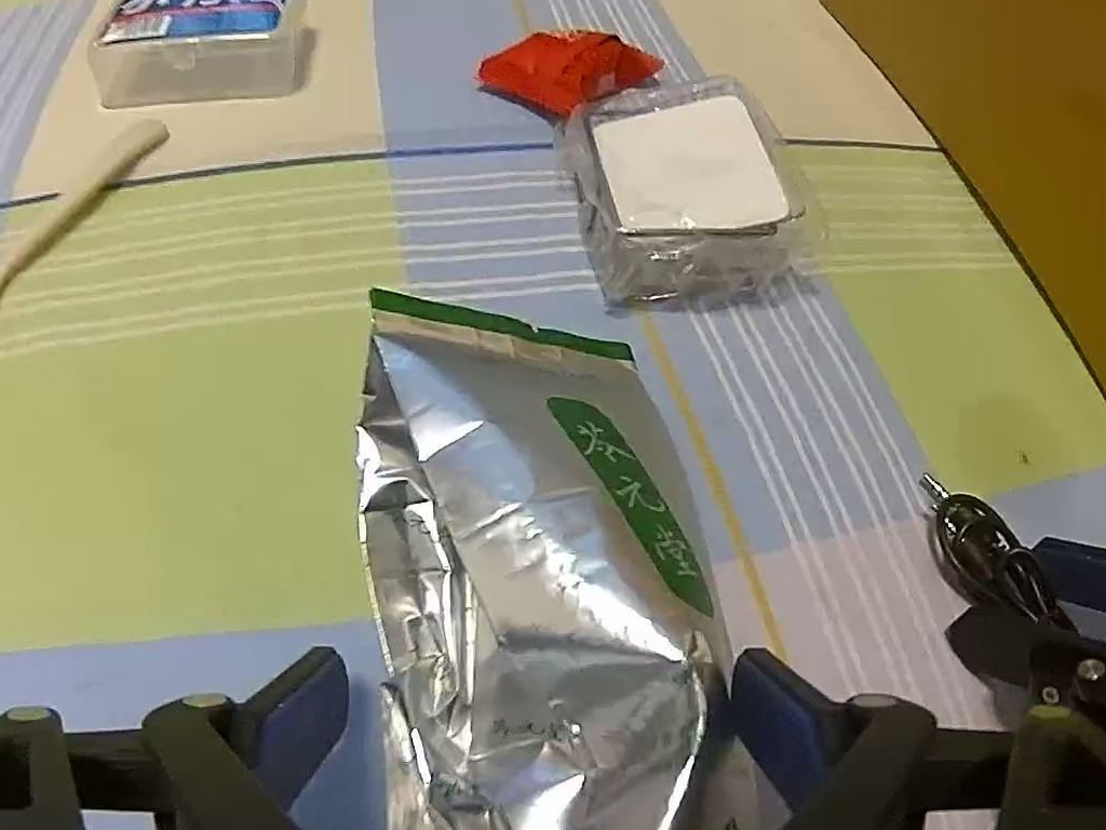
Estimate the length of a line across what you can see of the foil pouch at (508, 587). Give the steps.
Physical size ≈ 6.3 cm
Edge pixels: (374, 599), (709, 571)
Size in the image = √((709 − 374)² + (599 − 571)²) = 336 px
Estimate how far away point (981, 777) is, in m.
0.085
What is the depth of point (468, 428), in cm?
14.8
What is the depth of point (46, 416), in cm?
19.7
